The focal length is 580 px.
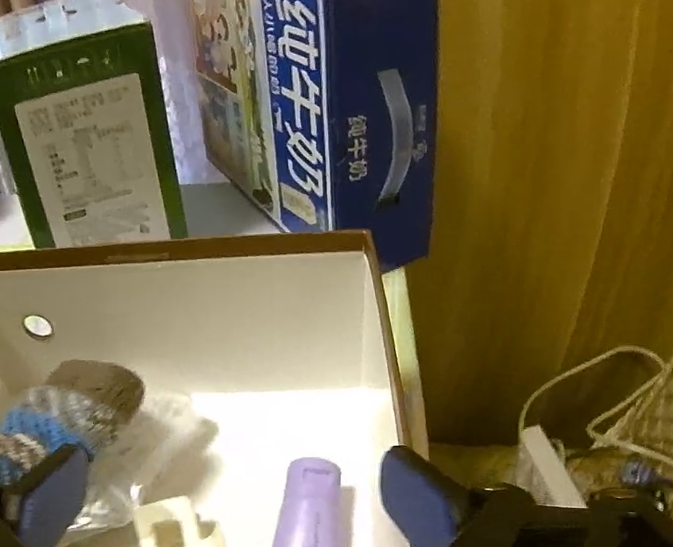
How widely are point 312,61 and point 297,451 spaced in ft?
0.783

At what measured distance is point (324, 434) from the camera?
13.21 inches

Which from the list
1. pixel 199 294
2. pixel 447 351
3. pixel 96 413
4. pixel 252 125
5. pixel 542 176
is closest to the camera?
pixel 96 413

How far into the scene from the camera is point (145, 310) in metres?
0.317

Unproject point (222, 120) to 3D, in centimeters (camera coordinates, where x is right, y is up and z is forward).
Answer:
(-10.5, 14.8, 55.0)

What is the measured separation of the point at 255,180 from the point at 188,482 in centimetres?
29.6

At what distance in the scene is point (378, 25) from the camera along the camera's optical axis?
0.352m

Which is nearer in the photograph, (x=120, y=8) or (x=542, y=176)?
(x=120, y=8)

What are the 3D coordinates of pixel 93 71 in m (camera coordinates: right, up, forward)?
(-0.164, 0.143, 0.372)

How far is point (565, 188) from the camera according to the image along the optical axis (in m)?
0.603

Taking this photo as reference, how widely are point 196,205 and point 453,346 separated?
35.4 centimetres

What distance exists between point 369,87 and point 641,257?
0.466 metres

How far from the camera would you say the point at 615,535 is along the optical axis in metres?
0.074

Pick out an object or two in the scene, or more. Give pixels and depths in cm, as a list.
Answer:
- purple tube (307, 538): 25.8 cm
- green carton (87, 136): 39.4 cm
- blue milk case (316, 106): 37.9 cm
- knitted grey-and-blue sock (68, 420): 24.6 cm

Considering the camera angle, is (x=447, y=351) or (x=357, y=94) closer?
(x=357, y=94)

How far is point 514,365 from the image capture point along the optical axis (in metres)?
0.741

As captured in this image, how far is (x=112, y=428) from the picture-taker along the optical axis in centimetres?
25.2

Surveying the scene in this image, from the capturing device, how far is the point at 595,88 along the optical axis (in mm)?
540
